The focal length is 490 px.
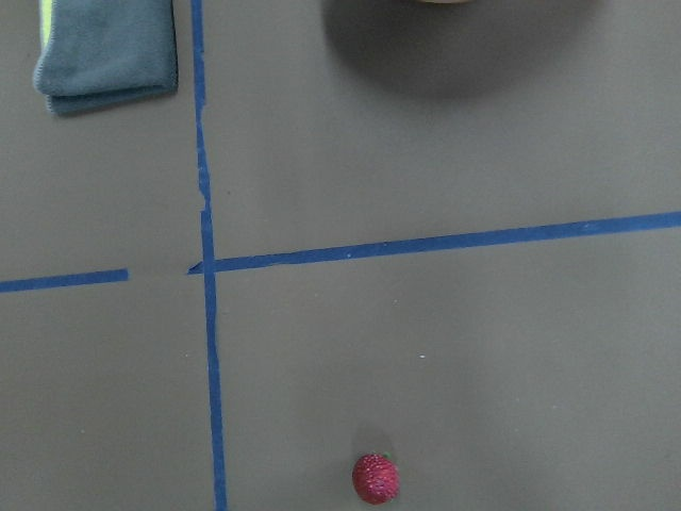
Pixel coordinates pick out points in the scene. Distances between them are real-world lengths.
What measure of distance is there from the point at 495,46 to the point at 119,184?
1.034 ft

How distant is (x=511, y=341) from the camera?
1.108ft

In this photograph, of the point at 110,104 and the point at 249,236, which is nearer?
the point at 249,236

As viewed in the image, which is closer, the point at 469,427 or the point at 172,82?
the point at 469,427

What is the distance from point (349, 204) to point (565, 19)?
0.200 m

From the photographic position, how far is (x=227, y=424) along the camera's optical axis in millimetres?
376

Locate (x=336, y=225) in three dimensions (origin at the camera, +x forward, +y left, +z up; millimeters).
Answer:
(369, 4, 22)

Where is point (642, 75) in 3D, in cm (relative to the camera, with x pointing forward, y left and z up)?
(33.3, -20.4, 12.1)

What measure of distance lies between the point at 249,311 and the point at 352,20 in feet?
0.779

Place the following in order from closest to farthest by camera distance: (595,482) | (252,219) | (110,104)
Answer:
(595,482) < (252,219) < (110,104)

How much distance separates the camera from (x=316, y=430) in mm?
361

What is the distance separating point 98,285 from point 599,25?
1.409 feet

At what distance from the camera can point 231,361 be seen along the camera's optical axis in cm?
37.9

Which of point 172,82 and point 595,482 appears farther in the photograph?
point 172,82

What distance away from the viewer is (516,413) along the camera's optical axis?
0.334 m

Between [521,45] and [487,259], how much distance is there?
15.5cm

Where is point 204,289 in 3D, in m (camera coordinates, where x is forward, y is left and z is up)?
(0.388, 0.108, -0.028)

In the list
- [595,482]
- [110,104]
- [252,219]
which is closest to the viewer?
[595,482]

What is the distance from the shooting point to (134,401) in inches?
15.49

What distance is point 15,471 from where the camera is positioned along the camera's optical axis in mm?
412

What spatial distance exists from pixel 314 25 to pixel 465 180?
0.171 m

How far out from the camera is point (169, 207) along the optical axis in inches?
15.74

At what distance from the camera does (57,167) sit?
42.5cm
